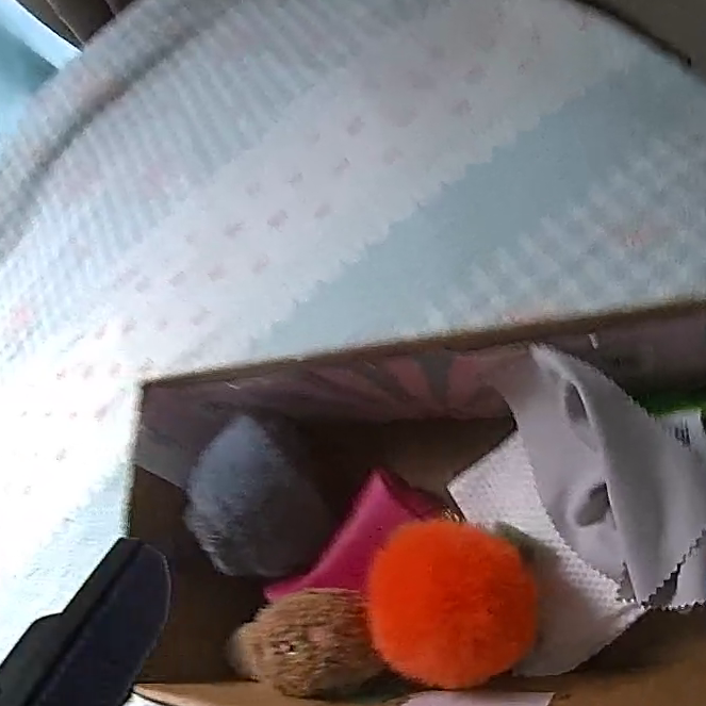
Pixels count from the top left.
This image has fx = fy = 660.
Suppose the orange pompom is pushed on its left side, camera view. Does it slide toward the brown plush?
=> No.
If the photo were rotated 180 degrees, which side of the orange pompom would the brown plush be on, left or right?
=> Right.
